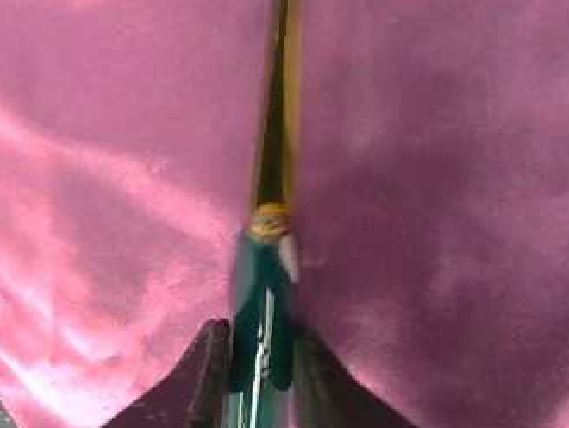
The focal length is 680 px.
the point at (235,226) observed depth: 14.4 centimetres
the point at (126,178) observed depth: 15.6 centimetres
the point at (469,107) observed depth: 10.4 centimetres
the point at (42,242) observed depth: 19.0 centimetres
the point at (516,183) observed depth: 10.5 centimetres
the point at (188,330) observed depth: 17.2 centimetres
